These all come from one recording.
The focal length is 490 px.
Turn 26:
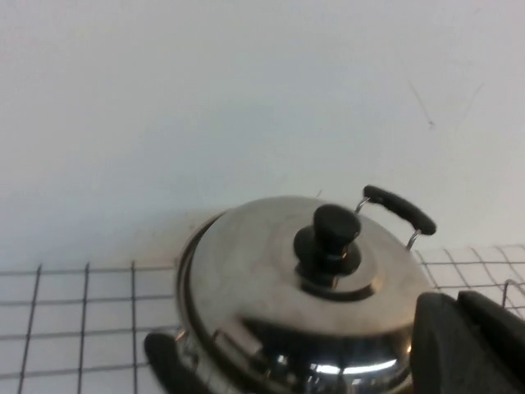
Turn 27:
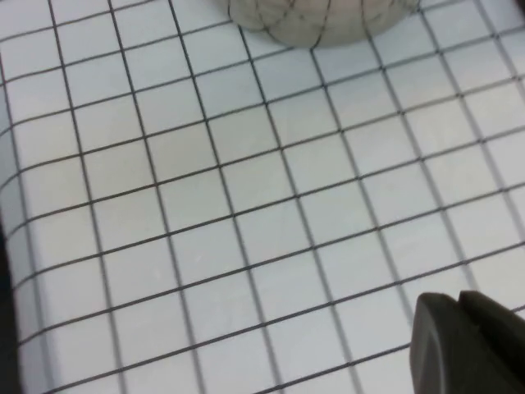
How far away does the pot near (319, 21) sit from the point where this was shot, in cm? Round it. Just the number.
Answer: 36
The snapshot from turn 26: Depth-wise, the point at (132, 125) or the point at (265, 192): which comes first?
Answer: point at (132, 125)
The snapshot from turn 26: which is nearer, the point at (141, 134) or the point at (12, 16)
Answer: point at (12, 16)
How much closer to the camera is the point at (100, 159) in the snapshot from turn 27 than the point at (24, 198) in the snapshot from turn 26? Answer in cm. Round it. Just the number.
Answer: 10
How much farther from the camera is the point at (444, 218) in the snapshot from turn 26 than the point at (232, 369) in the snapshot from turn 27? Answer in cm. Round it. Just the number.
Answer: 35
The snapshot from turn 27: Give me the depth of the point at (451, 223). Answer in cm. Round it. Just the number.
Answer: 35
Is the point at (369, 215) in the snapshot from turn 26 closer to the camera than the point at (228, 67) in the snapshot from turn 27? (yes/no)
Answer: No.
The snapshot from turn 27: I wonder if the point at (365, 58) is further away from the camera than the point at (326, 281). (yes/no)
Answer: Yes.
